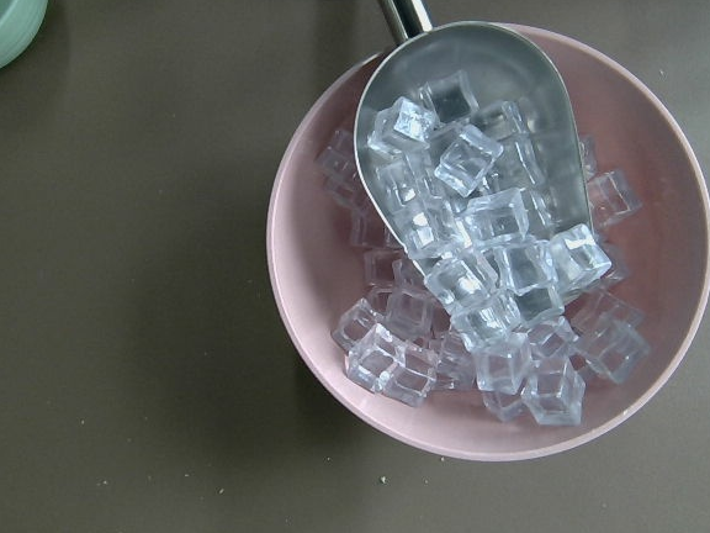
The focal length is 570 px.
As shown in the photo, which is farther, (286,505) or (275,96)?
(275,96)

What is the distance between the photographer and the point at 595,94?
0.279 metres

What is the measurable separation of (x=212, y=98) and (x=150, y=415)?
0.206 metres

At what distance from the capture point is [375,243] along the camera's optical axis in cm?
32.9

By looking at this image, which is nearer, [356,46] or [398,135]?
[398,135]

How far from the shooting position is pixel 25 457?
0.354 metres

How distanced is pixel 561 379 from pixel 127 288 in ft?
0.861

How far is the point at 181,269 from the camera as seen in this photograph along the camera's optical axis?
361mm

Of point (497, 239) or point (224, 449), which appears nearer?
point (497, 239)

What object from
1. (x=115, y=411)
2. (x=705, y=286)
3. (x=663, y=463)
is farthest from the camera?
(x=115, y=411)

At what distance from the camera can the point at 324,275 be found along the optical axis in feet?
1.022

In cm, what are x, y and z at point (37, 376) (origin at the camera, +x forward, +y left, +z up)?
(35.9, 20.1, -7.0)

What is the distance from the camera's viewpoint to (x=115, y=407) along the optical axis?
35.4cm

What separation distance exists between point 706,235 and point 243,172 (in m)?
0.258

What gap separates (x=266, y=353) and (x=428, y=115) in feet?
0.576

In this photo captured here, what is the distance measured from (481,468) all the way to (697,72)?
10.94 inches

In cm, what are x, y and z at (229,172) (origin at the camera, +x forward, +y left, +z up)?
(36.6, 8.0, 6.1)

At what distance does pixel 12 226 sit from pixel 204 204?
12.7 centimetres

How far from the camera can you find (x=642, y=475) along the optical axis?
0.331 m

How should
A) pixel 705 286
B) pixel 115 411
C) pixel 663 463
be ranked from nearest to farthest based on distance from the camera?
pixel 705 286 < pixel 663 463 < pixel 115 411

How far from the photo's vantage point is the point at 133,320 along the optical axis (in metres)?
0.360

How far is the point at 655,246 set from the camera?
0.939 feet

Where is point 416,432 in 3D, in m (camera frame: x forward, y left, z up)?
(0.261, -0.028, -0.076)
